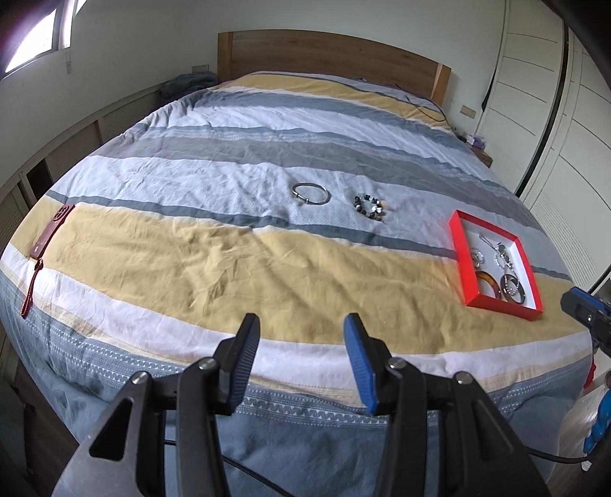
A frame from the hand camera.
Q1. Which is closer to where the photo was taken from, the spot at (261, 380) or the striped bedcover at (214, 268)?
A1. the spot at (261, 380)

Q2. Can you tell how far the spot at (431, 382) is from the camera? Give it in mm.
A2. 65 millimeters

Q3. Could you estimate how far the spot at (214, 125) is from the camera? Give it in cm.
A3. 65.9 centimeters

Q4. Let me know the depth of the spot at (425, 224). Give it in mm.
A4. 403 millimeters

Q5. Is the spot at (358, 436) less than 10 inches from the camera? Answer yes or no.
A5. yes

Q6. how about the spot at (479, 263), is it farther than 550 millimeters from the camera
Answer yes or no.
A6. no

